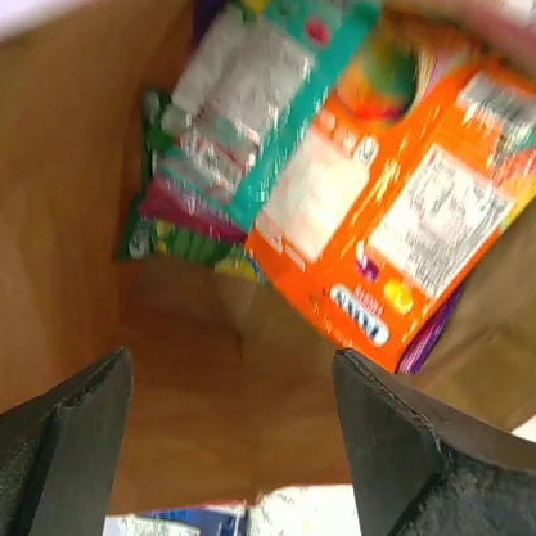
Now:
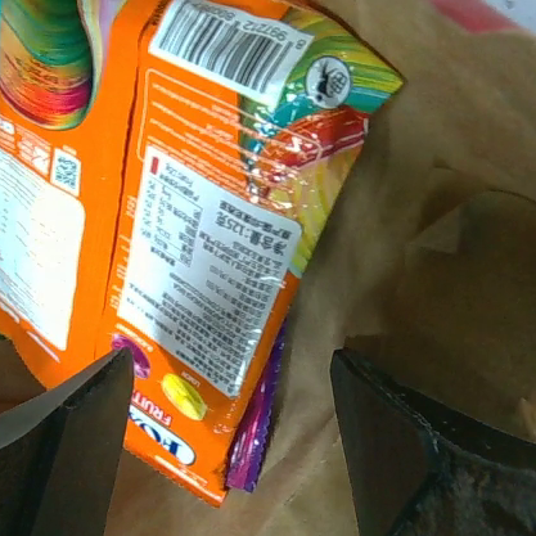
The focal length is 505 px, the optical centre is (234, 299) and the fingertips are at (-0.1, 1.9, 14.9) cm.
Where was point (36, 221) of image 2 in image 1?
[328, 178]
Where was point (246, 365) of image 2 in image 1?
[450, 281]
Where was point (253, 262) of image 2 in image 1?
[477, 221]
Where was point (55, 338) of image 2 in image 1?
[310, 254]
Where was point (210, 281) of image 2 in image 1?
[445, 228]
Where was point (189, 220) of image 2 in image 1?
[444, 191]
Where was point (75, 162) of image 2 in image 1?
[374, 148]
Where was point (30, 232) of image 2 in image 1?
[320, 184]
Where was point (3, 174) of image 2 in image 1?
[313, 147]
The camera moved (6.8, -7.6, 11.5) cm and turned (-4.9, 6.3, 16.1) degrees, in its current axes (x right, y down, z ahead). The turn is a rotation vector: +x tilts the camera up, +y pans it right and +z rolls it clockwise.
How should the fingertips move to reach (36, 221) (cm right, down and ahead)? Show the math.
Match in image 1: (328, 178)
Lens distortion: small
Corrected for the turn = (328, 178) rotated by (4.9, -6.3, -16.1) degrees = (230, 119)
Disparity in x = 230 − 36 = 194 px
Pixels from centre = 230 − 234 = -4 px
Depth = (focal length × move right − pixels from centre × move ahead) / disparity = (505 × 6.8 − (-4) × 11.5) / 194 = (3434 − (-46)) / 194 = 3480 / 194 = 17.9 cm
Right of the camera = (x − centre x) × depth / focal length = (36 − 234) × 17.9 / 505 = -7.0 cm
Down from the camera = (y − centre y) × depth / focal length = (221 − 299) × 17.9 / 505 = -2.8 cm
Offset = (right, down, depth) − fingertips = (-7.0, -2.8, 17.9) − (-0.1, 1.9, 14.9) = (-6.9, -4.7, 3.0) cm
Would closing now pinch that exact spot? no
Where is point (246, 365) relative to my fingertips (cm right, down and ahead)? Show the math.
Match in image 1: (450, 281)
Lens distortion: small
Corrected for the turn = (450, 281) rotated by (4.9, -6.3, -16.1) degrees = (371, 189)
Disparity in y = 189 − 365 = -176 px
Pixels from centre = 189 − 299 = -110 px
Depth = (focal length × move down − pixels from centre × move ahead) / disparity = (505 × (-7.6) − (-110) × 11.5) / (-176) = (-3838 − (-1265)) / (-176) = -2573 / (-176) = 14.6 cm
Right of the camera = (x − centre x) × depth / focal length = (246 − 234) × 14.6 / 505 = 0.3 cm
Down from the camera = (y − centre y) × depth / focal length = (365 − 299) × 14.6 / 505 = 1.9 cm
Offset = (right, down, depth) − fingertips = (0.3, 1.9, 14.6) − (-0.1, 1.9, 14.9) = (0.4, 0.0, -0.3) cm
Would closing now pinch that exact spot? yes
